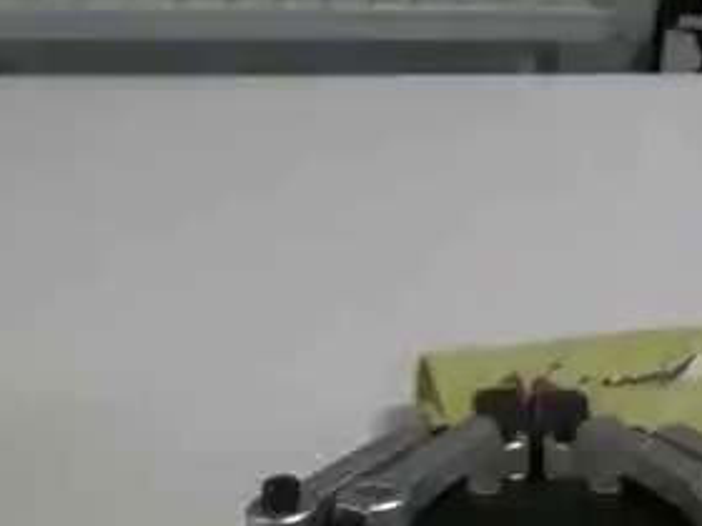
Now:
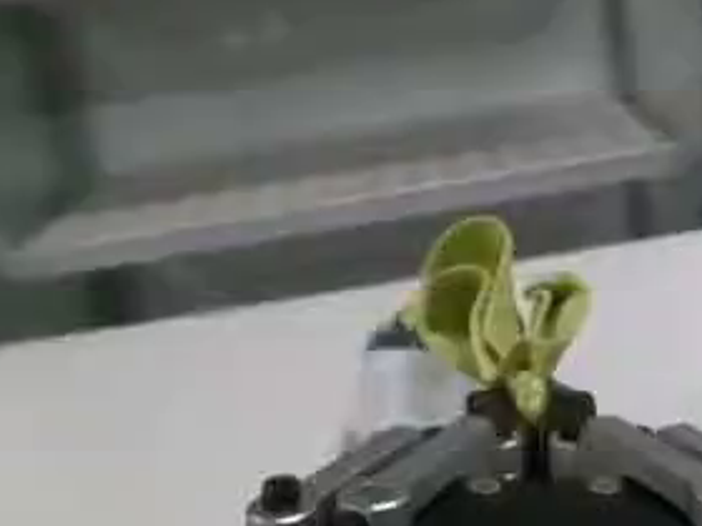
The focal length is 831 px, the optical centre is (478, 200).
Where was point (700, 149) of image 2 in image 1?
[630, 18]
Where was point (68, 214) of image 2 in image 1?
out of view
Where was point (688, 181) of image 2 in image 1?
[609, 52]
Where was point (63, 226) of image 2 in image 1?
out of view
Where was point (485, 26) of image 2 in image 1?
out of view
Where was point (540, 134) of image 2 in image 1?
out of view
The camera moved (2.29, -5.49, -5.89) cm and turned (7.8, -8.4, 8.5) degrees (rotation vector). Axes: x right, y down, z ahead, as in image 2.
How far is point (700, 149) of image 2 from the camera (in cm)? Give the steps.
Match in image 1: (630, 18)
Lens distortion: small
Corrected for the turn = (630, 18) rotated by (-7.8, 8.4, -8.5) degrees = (734, 100)
Parallax in y = 100 - 149 = -49 px
Pixels from centre = 100 - 200 = -100 px
Depth = (focal length · move down - pixels from centre · move ahead) / parallax = (831 · (-5.49) - (-100) · (-5.89)) / (-49) = (-4562.19 - 589) / (-49) = -5151.19 / (-49) = 105.1 cm
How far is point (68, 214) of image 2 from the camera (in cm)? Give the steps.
Match in image 1: out of view, so can't triangulate
Estimated depth ≈ 120.3 cm
